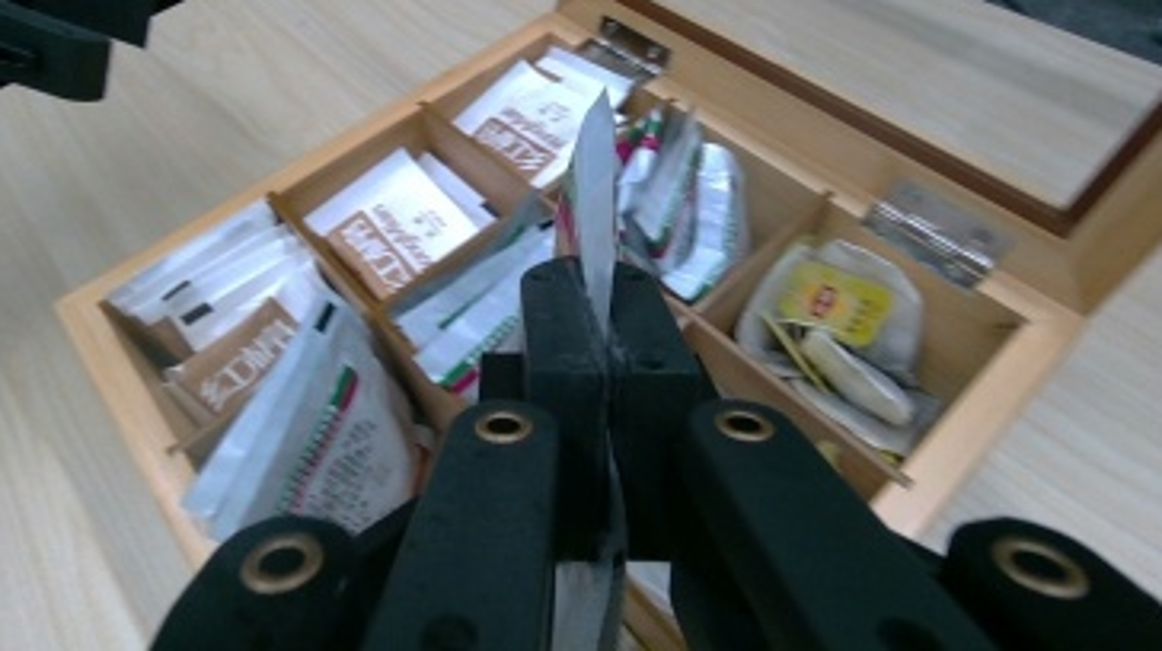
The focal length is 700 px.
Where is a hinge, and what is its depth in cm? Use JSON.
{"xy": [940, 234], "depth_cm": 22.0}
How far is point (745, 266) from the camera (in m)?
0.220
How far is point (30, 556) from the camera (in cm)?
25.6
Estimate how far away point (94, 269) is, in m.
0.339
